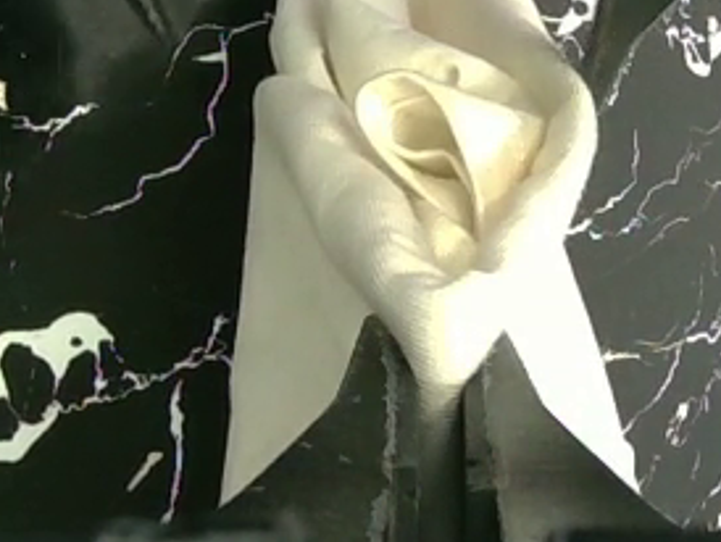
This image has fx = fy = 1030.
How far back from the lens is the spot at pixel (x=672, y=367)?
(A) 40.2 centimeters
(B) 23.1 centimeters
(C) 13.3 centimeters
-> (A)
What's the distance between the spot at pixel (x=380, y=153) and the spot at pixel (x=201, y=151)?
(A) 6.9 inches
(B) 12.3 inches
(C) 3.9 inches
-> (C)
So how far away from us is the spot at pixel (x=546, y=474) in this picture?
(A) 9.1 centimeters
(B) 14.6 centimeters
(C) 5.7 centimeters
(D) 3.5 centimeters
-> (A)
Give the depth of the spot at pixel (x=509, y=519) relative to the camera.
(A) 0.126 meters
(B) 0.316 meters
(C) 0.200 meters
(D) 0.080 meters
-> (D)
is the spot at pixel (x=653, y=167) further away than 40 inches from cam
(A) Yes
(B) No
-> (B)
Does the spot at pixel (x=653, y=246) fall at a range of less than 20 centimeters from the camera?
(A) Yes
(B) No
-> (B)
